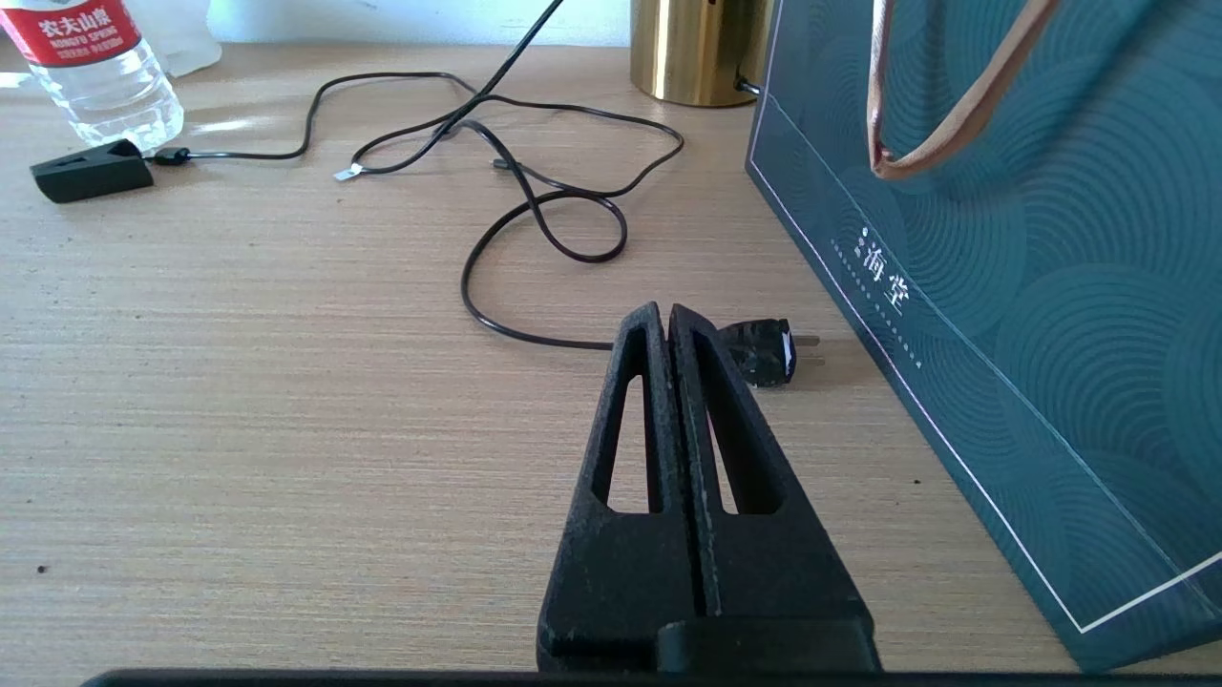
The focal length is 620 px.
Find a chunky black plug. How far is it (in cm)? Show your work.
Pixel: (765, 352)
Opposite edges: (752, 319), (771, 388)
Span in pixels = sqrt((771 - 752)^2 + (388 - 319)^2) = 72 px
Actual span: about 3.2 cm
Distance from the camera = focal length * actual span / span in pixels = 620 * 3.2 / 72 = 27.6 cm
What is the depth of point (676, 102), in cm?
47.2
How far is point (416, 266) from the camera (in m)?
0.35
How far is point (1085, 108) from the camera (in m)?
0.17
